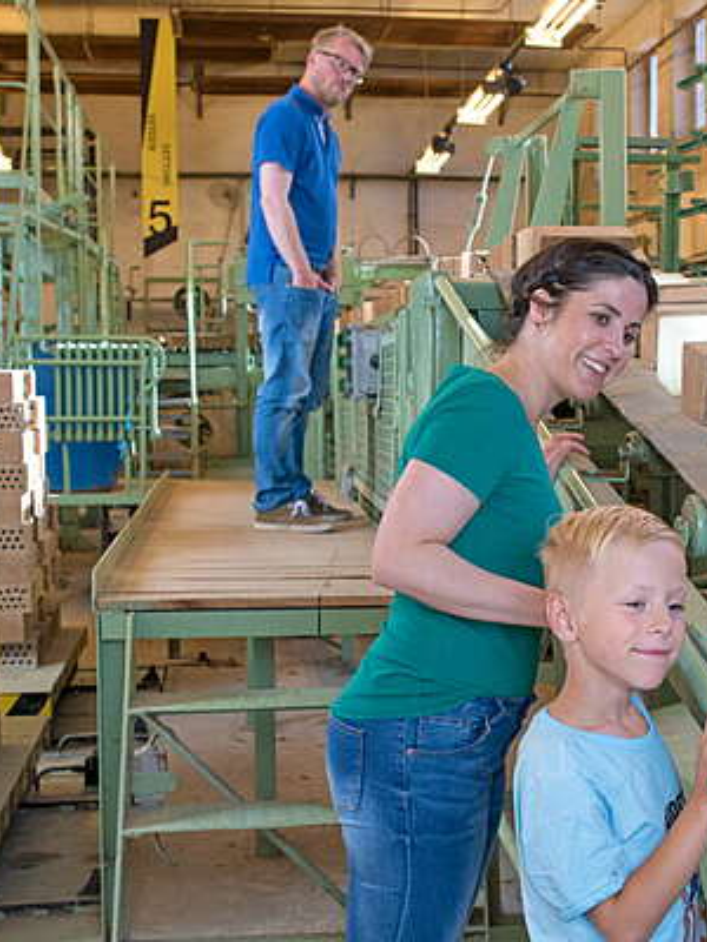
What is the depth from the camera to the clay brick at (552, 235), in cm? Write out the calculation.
Opposite edges: (513, 248), (640, 237)
Actual size across the view ~ 37.7 cm
Apparent size = sqrt((640 - 513)**2 + (248 - 237)**2) = 127 px
Focal length ~ 1290 px
Depth = focal length * actual size / apparent size = 1290 * 37.7 / 127 = 382.9 cm
